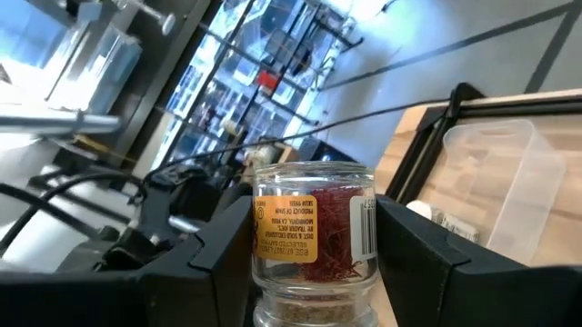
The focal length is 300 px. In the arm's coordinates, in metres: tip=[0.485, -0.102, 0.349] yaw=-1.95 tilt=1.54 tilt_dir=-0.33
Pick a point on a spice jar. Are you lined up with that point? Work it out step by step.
Spice jar: pixel (315, 238)
Where the gripper would land if it went straight down: right of the picture
Offset right in the picture ≈ 0.007 m, ignoring height (the point only appears left of the landing spot because of the viewpoint)
Offset up in the picture ≈ -0.027 m
Picture right, in the arm's axes = (cos(yaw), sin(yaw)) = (cos(-1.95), sin(-1.95)) = (-0.370, -0.929)
Picture up, in the arm's axes = (-sin(yaw), cos(yaw)) = (0.929, -0.370)
Move = offset right × picture right + offset up × picture up = 0.007 × (-0.370, -0.929) + (-0.027) × (0.929, -0.370) = (-0.028, 0.003) m
Target = tip + move = (0.485, -0.102) + (-0.028, 0.003) = (0.457, -0.099) m
Length of the move = √((-0.028)² + 0.003²) = 0.028 m
Lined up (within 0.02 m)? 0.028 ≥ 0.02, so no
